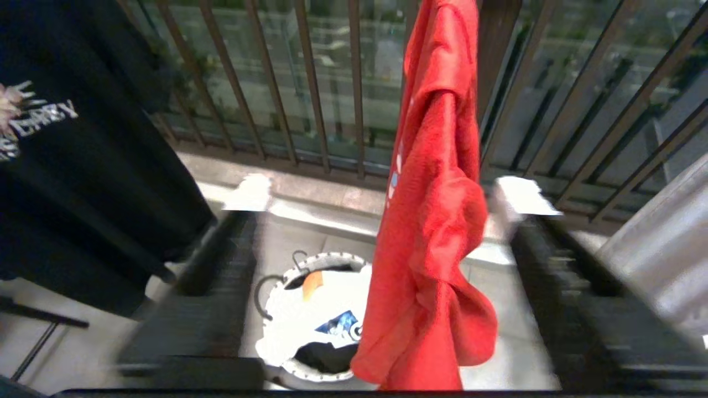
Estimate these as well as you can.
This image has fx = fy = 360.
How much extra distance from the camera does point [334, 51] have compared with point [36, 257] (metres)? Reply in plain English. Answer: Around 0.264 m deeper.
What's the depth to the laundry basket at pixel [326, 260] (metres)? Reply in plain English. Answer: Somewhere near 1.084 m.
Need depth of point [194, 151] from the camera. Answer in metres. Reply in plain English. Answer: Maybe 1.488 m.
Which is more close to camera, point [527, 143] or point [670, 45]? Reply in plain English. Answer: The nearer one is point [670, 45].
Which would the camera see as farther away: point [614, 16] or point [306, 114]? Reply in plain English. Answer: Point [306, 114].
Let me check the distance from the laundry basket at pixel [326, 260] to point [614, 16]. Answer in metres. Reply in plain English. Answer: About 0.878 m, straight-line.
